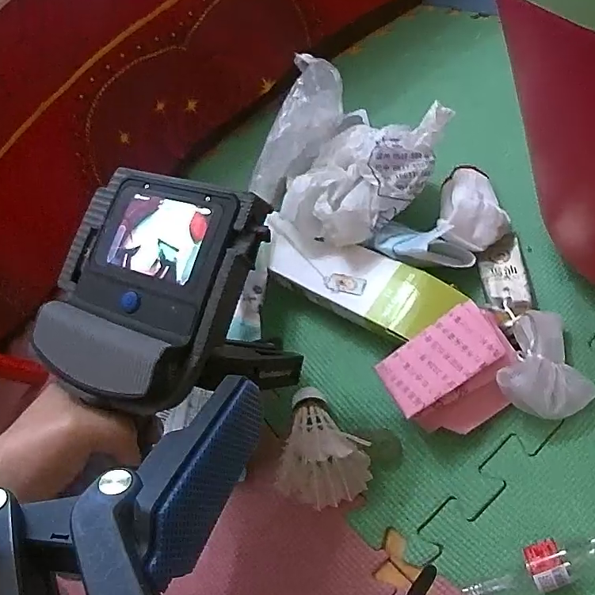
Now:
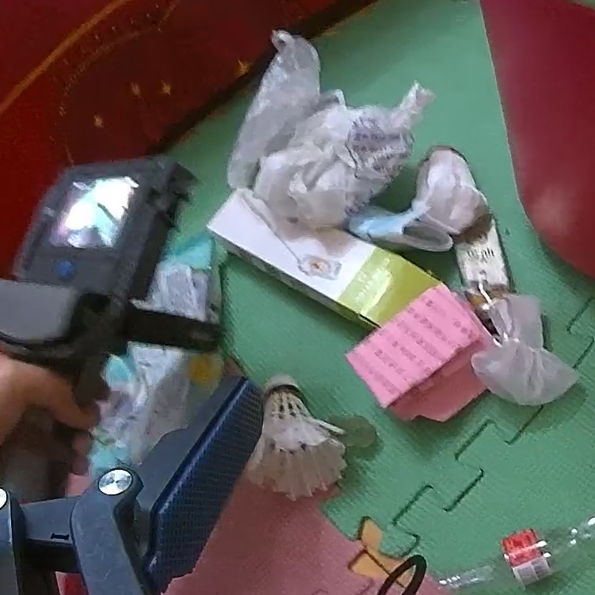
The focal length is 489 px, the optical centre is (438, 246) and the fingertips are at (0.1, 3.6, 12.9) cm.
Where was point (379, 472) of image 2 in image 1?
[404, 484]
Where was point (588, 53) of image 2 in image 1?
out of view
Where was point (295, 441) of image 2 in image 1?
[322, 453]
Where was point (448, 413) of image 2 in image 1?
[471, 426]
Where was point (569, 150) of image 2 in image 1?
[588, 172]
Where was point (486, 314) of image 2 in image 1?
[510, 330]
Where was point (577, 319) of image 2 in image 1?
out of view
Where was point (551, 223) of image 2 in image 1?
[571, 241]
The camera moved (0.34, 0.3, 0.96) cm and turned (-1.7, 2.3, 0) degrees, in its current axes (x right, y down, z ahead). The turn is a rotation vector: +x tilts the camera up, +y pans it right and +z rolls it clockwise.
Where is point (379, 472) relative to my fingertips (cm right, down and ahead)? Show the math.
Match in image 1: (404, 484)
Lens distortion: too large to triangulate
Depth by eye ≈ 28.1 cm
Right of the camera ≈ -3.6 cm
Down from the camera ≈ 14.1 cm
From the fingertips = (right, down, depth) - fingertips = (-3.6, 14.1, 28.1) - (0.1, 3.6, 12.9) = (-3.7, 10.5, 15.2) cm
Is that point where the fingertips would close? no
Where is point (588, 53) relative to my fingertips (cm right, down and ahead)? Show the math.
Match in image 1: out of view, so can't triangulate
Depth by eye ≈ 19.4 cm
Right of the camera ≈ 6.5 cm
Down from the camera ≈ -8.4 cm
From the fingertips = (right, down, depth) - fingertips = (6.5, -8.4, 19.4) - (0.1, 3.6, 12.9) = (6.4, -12.0, 6.5) cm
Is that point where the fingertips would close? no
